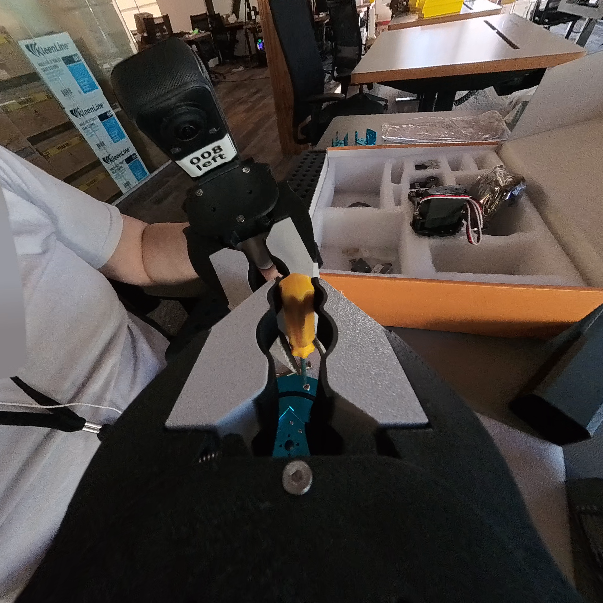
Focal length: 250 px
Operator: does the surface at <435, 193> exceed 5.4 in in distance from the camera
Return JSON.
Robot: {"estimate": true}
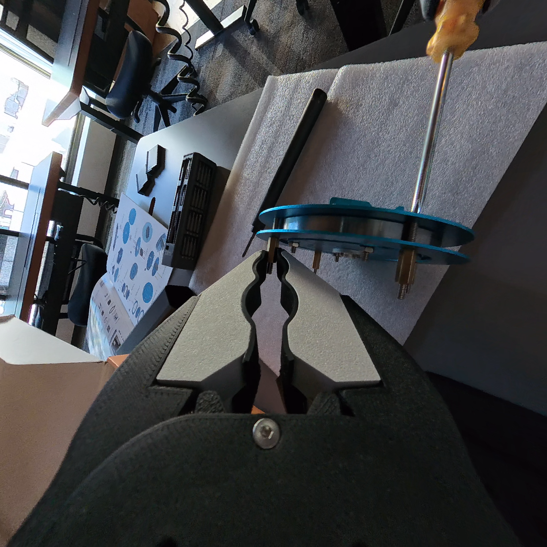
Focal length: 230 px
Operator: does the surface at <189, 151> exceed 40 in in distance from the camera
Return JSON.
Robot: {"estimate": false}
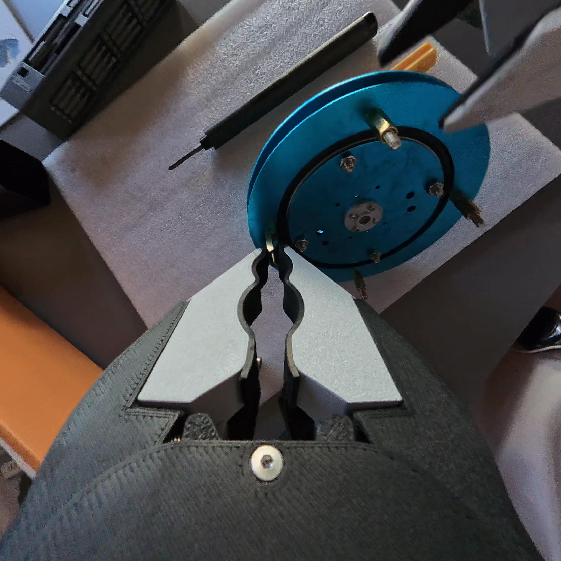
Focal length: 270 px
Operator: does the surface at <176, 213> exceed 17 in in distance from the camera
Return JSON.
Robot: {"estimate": false}
